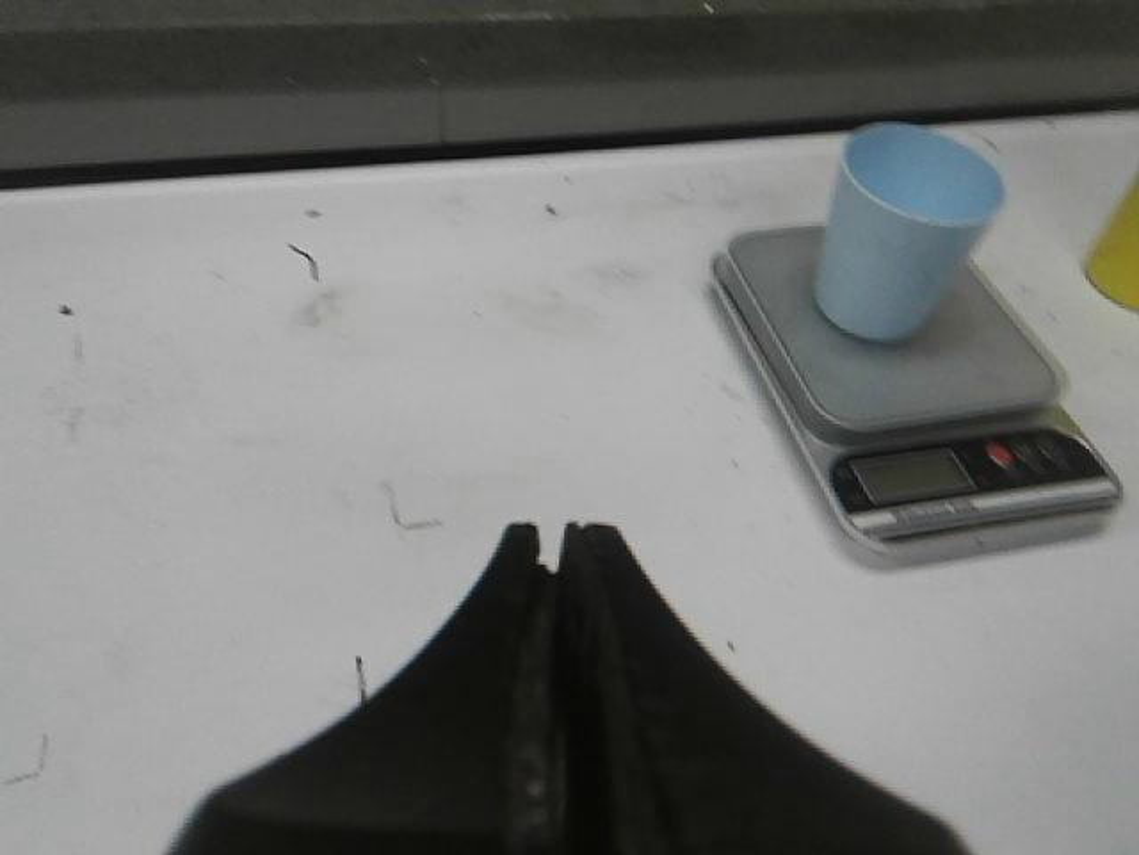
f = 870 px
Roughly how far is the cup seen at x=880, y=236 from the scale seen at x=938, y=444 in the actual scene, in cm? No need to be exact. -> approx. 11 cm
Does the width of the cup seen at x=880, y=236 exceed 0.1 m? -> no
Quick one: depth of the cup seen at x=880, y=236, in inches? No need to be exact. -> approx. 16 in
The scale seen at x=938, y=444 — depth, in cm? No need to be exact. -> approx. 43 cm
